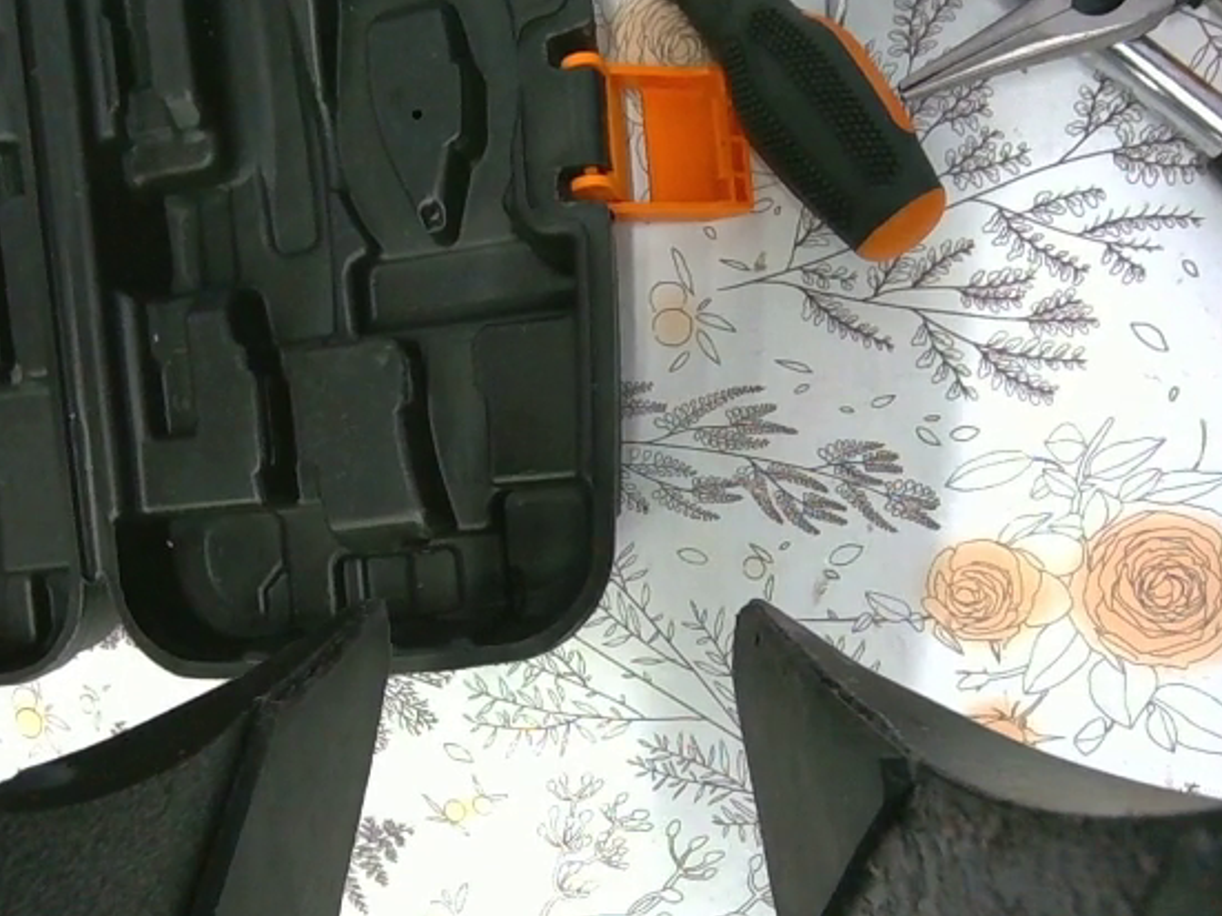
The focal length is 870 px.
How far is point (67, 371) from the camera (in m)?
0.234
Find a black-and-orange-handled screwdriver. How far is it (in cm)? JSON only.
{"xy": [823, 118], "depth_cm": 18.9}
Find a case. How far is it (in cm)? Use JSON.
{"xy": [231, 333], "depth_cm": 23.0}
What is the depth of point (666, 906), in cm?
24.2
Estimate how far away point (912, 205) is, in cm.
18.7
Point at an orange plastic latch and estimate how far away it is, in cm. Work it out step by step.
Position in the image: (695, 140)
Opposite edges: (657, 67), (657, 220)
Apparent size = 220 − 67 = 153 px
Real size ≈ 3.8 cm
Depth = focal length × real size / apparent size = 870 × 3.8 / 153 = 21.6 cm
